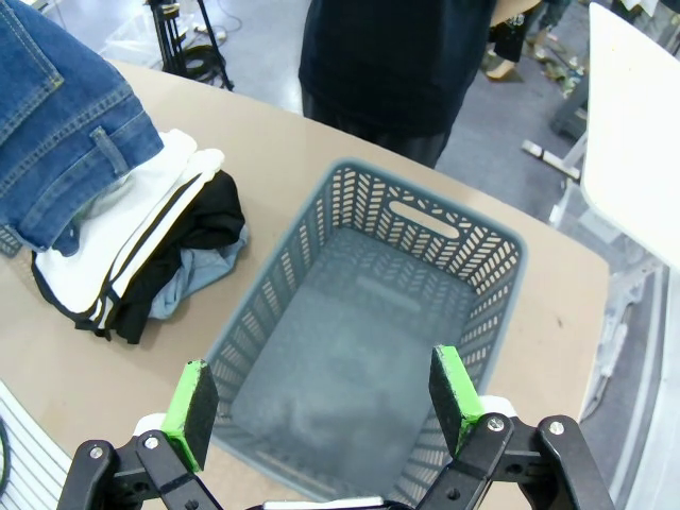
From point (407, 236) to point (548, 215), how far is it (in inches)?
58.24

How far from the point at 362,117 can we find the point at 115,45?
205.8cm

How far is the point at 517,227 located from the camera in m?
0.518

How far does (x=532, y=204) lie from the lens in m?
1.634

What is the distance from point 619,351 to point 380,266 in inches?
57.46

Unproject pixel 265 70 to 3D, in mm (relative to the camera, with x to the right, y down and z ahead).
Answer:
(-408, -1063, 1919)

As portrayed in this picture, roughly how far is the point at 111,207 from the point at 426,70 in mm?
505

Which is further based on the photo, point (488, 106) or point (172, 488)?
point (488, 106)

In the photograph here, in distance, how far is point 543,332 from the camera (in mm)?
454

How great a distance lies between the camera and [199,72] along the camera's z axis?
6.111ft

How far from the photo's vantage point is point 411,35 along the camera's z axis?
0.514 meters

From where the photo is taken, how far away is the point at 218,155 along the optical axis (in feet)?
1.422

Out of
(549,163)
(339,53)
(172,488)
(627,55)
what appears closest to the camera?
(172,488)

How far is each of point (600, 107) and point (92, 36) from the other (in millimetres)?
2950

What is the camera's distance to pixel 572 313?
46.6 cm

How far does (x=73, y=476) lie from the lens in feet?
0.226

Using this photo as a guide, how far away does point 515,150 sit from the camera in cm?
176.9

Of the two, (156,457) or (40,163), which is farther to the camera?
(40,163)

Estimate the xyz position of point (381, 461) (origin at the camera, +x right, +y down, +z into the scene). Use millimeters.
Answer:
(46, 214, 380)

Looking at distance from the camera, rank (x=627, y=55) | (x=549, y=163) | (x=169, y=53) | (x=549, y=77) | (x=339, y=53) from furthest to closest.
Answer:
1. (x=549, y=77)
2. (x=549, y=163)
3. (x=169, y=53)
4. (x=627, y=55)
5. (x=339, y=53)

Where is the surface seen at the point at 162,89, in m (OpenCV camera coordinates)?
(-0.329, -0.323, 0.615)

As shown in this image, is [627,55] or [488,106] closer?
[627,55]

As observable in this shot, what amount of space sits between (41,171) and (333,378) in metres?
0.366
